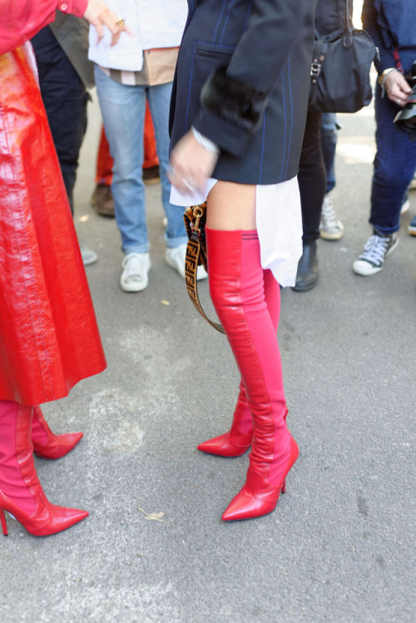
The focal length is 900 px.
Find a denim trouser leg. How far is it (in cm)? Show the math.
Pixel: (126, 156)
Edges: (111, 78), (136, 251)
Apparent span = √((136 - 111)² + (251 - 78)²) = 175 px
Actual span ≈ 64.9 cm
Depth = focal length × actual span / apparent span = 900 × 64.9 / 175 = 333.8 cm
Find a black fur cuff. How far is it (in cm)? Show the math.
Pixel: (233, 100)
Edges: (206, 81), (260, 119)
Apparent span = √((260 - 206)² + (119 - 81)²) = 66 px
Actual span ≈ 15.0 cm
Depth = focal length × actual span / apparent span = 900 × 15.0 / 66 = 204.5 cm
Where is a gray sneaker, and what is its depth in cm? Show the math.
Pixel: (329, 221)
Edges: (325, 195), (333, 239)
Apparent span = √((333 - 325)² + (239 - 195)²) = 45 px
Actual span ≈ 19.0 cm
Depth = focal length × actual span / apparent span = 900 × 19.0 / 45 = 380.0 cm
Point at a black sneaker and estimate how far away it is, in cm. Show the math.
Pixel: (374, 254)
Edges: (357, 274), (392, 234)
Apparent span = √((392 - 357)² + (274 - 234)²) = 53 px
Actual span ≈ 20.6 cm
Depth = focal length × actual span / apparent span = 900 × 20.6 / 53 = 349.8 cm
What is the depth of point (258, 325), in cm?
229.6
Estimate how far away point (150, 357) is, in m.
3.081
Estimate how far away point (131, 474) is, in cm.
263.0
